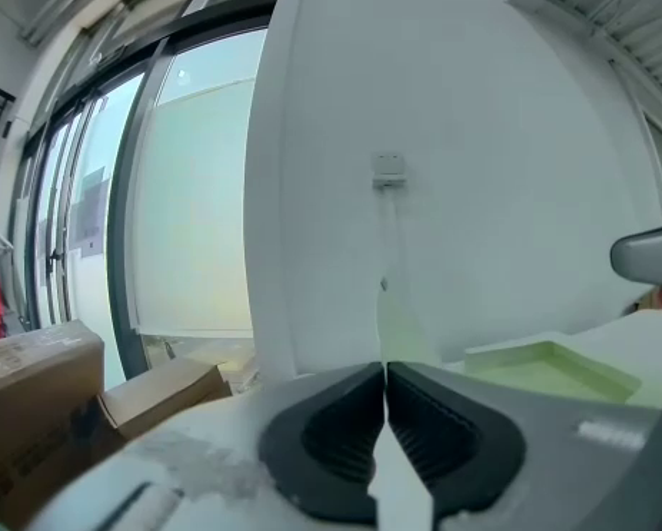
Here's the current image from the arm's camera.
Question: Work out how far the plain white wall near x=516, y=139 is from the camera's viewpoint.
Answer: 459 mm.

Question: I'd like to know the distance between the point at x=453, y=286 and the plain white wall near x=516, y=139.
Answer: 534 mm.

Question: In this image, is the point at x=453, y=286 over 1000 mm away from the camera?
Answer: Nope.

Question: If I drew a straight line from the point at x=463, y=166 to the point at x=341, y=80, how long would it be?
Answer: 445 mm.

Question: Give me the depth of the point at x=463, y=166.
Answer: 488 mm.

